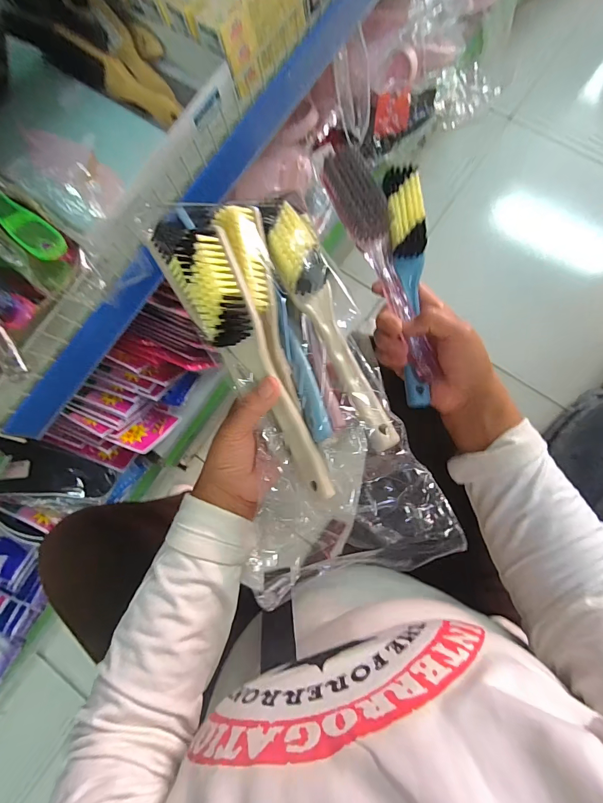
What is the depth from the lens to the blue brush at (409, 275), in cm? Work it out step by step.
Opposite edges: (400, 165), (426, 407)
Physical size across the view ~ 23.6 cm
Size in pixels = sqrt((426 - 400)**2 + (407 - 165)**2) = 243 px
Focal length ~ 360 px
Distance = focal length * physical size / size in pixels = 360 * 23.6 / 243 = 35.0 cm
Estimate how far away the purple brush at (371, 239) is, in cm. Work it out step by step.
Opposite edges: (330, 151), (438, 370)
Physical size across the view ~ 23.2 cm
Size in pixels = sqrt((438 - 330)**2 + (370 - 151)**2) = 244 px
Distance = focal length * physical size / size in pixels = 360 * 23.2 / 244 = 34.2 cm
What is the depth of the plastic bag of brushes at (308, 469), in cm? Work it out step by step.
Opposite edges: (171, 206), (285, 599)
Physical size across the view ~ 33.5 cm
Size in pixels = sqrt((285 - 171)**2 + (599 - 206)**2) = 409 px
Distance = focal length * physical size / size in pixels = 360 * 33.5 / 409 = 29.5 cm
